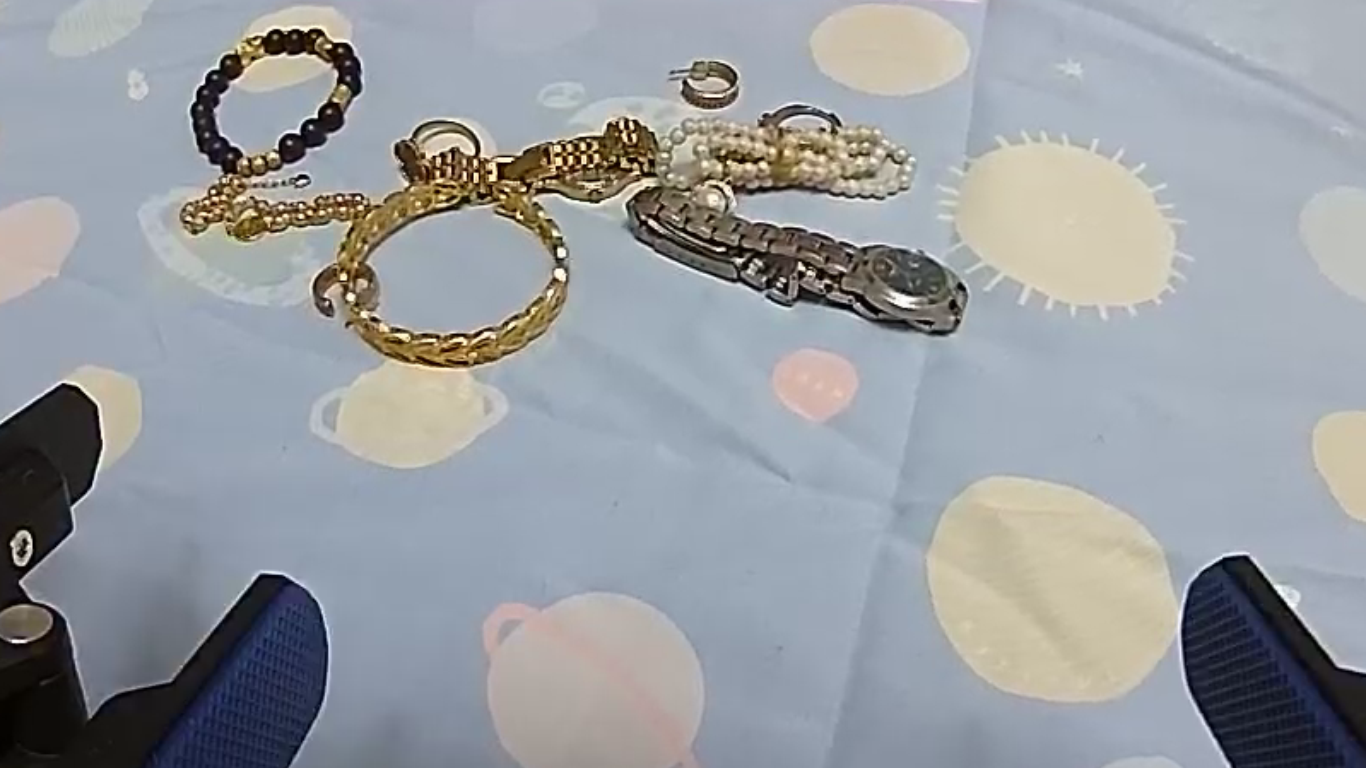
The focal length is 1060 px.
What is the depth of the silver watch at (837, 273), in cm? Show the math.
Actual span ≈ 8.8 cm
Edge pixels: (626, 207), (962, 313)
Span in pixels = √((962 - 626)² + (313 - 207)²) = 352 px
Depth = focal length · actual span / span in pixels = 1060 · 8.8 / 352 = 26.5 cm
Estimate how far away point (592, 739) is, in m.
0.181
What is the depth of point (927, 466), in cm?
22.3
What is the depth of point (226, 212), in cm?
27.4
